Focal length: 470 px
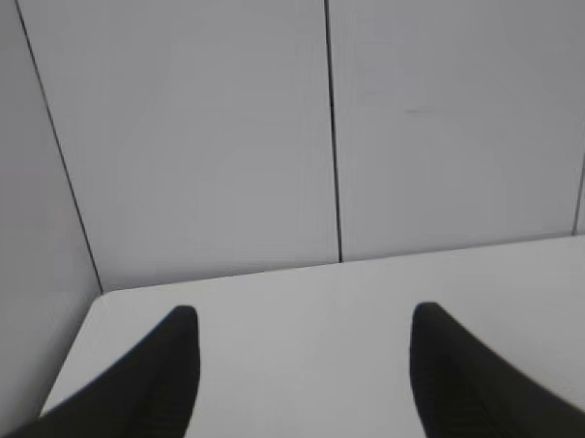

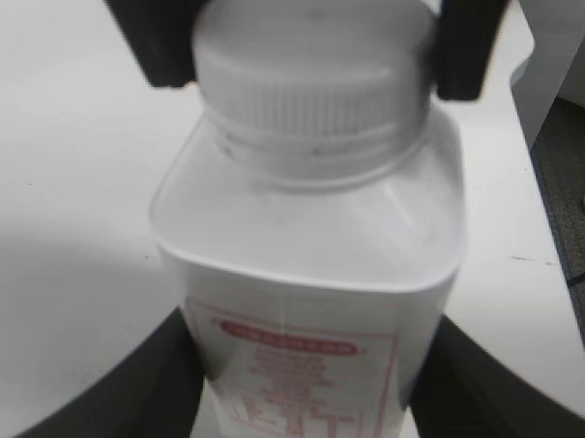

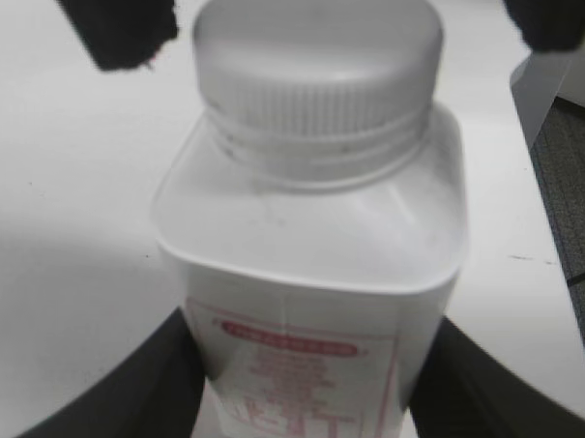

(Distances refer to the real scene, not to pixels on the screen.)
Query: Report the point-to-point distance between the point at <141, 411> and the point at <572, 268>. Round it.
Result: Approximately 91 cm.
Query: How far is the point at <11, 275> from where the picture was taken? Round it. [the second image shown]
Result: Approximately 18 cm.
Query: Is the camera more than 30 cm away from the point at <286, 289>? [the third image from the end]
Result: Yes.
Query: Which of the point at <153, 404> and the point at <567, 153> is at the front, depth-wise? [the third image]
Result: The point at <153, 404>.
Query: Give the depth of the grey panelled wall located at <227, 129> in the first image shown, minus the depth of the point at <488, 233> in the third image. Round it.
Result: 40 cm.
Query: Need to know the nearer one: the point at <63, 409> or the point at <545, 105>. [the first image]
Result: The point at <63, 409>.
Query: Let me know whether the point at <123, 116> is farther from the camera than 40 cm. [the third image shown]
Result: No.
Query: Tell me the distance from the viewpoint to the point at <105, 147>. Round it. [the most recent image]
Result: Approximately 22 cm.
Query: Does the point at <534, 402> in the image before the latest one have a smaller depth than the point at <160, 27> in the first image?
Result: Yes.
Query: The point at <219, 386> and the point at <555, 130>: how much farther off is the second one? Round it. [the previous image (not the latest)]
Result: Approximately 93 cm.
